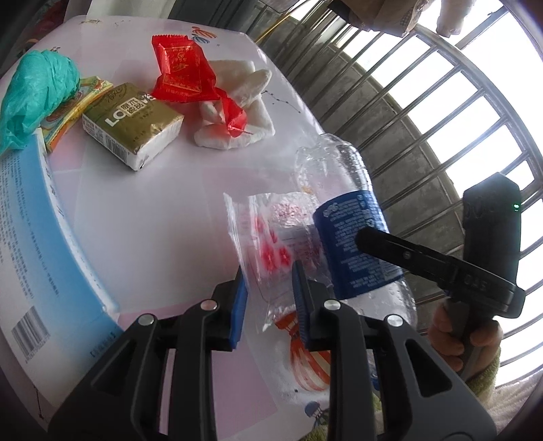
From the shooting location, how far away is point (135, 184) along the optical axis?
0.117 meters

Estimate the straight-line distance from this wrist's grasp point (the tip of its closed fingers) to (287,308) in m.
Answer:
0.032

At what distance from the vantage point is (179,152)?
14.9cm

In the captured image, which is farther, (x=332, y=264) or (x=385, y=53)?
(x=385, y=53)

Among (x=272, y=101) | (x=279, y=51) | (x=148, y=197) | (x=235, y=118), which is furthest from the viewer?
(x=279, y=51)

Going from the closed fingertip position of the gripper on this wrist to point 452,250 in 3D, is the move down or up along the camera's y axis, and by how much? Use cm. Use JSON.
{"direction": "down", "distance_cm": 11.4}

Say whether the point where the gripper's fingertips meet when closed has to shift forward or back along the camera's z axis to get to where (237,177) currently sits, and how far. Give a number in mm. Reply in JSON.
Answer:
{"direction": "forward", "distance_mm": 38}

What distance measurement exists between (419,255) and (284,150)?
0.174m

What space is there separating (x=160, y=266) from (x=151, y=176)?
6.4cm

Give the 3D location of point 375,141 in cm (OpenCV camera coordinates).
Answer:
(52.5, -38.7, 93.7)

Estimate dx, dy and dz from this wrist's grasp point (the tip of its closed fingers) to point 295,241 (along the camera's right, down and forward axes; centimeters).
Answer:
(1.7, -1.7, 2.5)

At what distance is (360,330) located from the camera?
0.062 m

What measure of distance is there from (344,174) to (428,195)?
34.73 inches

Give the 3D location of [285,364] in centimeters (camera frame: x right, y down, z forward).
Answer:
(0.8, 10.2, 11.9)

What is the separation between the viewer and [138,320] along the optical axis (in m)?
0.062

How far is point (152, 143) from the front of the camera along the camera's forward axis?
12.1 cm

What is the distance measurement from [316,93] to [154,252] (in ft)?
4.640

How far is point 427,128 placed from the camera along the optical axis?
69.8 centimetres

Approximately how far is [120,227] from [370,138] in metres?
1.115

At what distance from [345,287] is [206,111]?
184mm

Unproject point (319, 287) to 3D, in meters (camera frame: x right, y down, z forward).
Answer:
(0.022, 0.033, 0.093)

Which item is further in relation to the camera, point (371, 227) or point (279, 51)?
point (279, 51)

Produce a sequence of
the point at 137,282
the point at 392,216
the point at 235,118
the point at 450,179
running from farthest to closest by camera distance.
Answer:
the point at 392,216
the point at 450,179
the point at 235,118
the point at 137,282

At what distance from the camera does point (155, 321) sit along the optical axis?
2.53 inches

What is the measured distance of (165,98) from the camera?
5.88 inches

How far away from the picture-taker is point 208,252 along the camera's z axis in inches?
4.98

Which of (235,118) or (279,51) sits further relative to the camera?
(279,51)
